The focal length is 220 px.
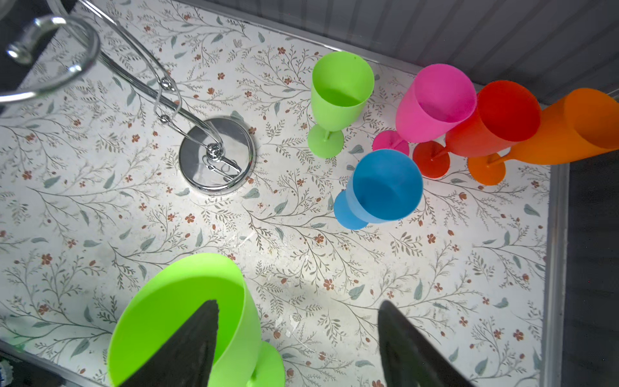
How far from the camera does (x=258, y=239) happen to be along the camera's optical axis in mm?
401

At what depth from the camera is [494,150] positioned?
293mm

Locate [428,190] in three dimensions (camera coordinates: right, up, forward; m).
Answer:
(0.258, -0.003, 0.427)

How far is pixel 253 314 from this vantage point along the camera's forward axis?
14.5 centimetres

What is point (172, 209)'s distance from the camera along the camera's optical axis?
411 mm

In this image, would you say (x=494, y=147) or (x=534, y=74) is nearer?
(x=494, y=147)

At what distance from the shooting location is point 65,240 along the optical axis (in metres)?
0.396

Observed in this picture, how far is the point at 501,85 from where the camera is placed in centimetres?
29.0

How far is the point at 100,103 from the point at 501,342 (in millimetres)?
871

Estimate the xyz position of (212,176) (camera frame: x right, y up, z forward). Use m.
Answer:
(-0.159, 0.022, 0.406)

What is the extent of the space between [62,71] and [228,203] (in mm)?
467

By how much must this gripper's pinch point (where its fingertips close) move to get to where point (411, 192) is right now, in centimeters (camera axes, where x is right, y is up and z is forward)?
(14.2, 4.6, 17.6)

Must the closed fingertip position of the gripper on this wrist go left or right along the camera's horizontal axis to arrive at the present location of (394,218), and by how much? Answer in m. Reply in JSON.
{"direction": "right", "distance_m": 0.113}

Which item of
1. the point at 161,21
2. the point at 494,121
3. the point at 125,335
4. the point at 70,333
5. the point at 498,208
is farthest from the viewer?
the point at 161,21

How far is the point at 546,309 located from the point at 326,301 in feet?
1.271

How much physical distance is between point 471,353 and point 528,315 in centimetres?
12.3

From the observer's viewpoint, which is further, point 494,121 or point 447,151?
point 447,151

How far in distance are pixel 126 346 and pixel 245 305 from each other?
79 mm

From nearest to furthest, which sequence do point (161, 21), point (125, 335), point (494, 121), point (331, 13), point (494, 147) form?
point (125, 335)
point (494, 147)
point (494, 121)
point (331, 13)
point (161, 21)

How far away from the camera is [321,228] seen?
1.337 ft

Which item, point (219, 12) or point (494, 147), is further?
point (219, 12)

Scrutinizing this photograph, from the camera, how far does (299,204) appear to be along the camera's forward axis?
0.417 metres

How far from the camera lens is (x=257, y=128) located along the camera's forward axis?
0.451 m

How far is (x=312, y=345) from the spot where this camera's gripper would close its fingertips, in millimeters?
334

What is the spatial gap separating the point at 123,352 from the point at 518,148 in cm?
52.9

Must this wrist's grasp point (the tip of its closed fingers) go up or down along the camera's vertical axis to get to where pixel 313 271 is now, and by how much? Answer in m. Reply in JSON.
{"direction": "down", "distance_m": 0.089}

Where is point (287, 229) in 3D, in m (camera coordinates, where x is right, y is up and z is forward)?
(-0.019, -0.071, 0.406)
